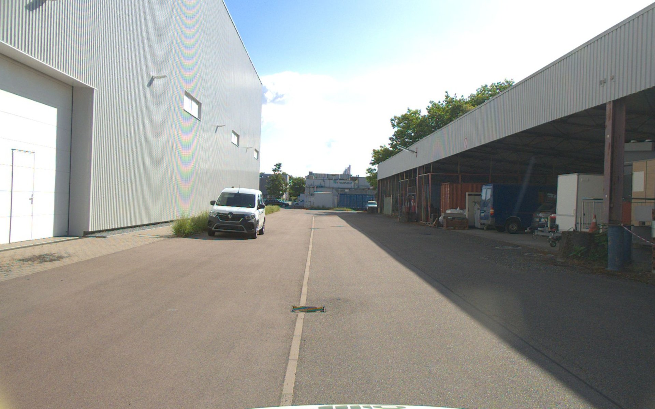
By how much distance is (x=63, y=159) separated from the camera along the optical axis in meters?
16.5

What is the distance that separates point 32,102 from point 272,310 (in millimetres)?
10538

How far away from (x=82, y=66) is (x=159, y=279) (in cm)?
909

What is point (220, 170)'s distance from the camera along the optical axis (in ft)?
129

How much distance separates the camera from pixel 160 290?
8925 mm

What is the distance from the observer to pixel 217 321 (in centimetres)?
699

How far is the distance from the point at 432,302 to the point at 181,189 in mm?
22010

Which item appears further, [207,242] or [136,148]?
[136,148]

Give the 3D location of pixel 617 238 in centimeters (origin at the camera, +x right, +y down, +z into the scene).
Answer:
(627, 78, 1215)

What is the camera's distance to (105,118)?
1805 cm

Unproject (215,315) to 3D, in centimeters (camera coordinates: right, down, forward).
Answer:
(-156, 144, 730)

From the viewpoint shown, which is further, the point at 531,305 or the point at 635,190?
the point at 635,190

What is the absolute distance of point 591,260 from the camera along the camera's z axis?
1332 cm

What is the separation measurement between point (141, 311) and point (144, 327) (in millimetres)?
923

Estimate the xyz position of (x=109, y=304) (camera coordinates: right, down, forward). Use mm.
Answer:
(-3089, 1355, 7606)

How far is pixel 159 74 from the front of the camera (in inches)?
938

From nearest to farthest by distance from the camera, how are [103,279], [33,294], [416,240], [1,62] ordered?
[33,294], [103,279], [1,62], [416,240]

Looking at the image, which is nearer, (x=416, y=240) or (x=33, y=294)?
(x=33, y=294)

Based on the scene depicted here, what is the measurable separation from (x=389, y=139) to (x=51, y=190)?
57882 mm

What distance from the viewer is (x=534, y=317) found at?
23.8ft

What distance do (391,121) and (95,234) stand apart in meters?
63.1

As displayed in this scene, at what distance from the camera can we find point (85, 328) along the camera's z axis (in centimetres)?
615

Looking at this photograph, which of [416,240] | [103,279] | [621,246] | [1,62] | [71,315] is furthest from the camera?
[416,240]
